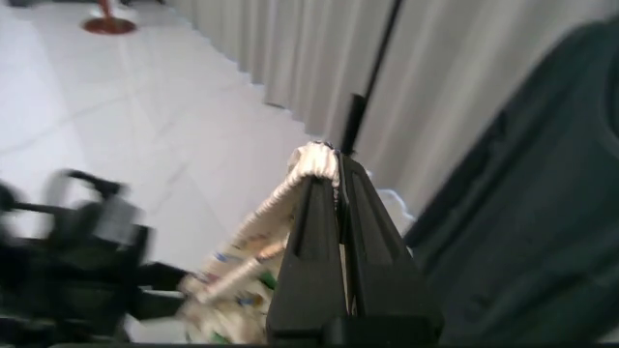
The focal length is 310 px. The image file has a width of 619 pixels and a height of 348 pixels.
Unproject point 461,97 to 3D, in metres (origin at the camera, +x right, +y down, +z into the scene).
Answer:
(0.570, -0.284, 1.148)

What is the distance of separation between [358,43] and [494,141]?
3.207 feet

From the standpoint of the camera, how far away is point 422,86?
1.255m

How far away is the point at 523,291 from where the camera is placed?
1.264 feet

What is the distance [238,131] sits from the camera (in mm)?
1790

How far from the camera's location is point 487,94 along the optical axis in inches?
42.14

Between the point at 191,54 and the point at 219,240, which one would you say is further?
the point at 191,54

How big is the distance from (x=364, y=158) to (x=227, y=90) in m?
1.087

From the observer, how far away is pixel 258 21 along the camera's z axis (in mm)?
2008

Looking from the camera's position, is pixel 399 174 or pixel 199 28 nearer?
pixel 399 174

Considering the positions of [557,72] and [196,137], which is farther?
[196,137]

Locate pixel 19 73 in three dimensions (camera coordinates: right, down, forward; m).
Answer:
(-1.737, -0.605, 1.868)

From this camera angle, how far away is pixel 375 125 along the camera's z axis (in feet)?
4.957

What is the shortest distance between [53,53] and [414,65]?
7.794 ft

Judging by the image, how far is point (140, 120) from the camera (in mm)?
1723

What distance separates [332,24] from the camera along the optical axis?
1.498 meters

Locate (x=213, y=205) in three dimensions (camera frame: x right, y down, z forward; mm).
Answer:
(-408, 136, 1356)

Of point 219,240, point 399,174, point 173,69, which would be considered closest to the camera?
point 219,240

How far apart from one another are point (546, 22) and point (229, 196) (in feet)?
4.188

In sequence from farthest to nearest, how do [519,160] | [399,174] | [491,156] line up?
[399,174] → [491,156] → [519,160]

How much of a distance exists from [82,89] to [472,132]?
6.926 ft

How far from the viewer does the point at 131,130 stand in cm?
165.2

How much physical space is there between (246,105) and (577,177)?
6.040ft
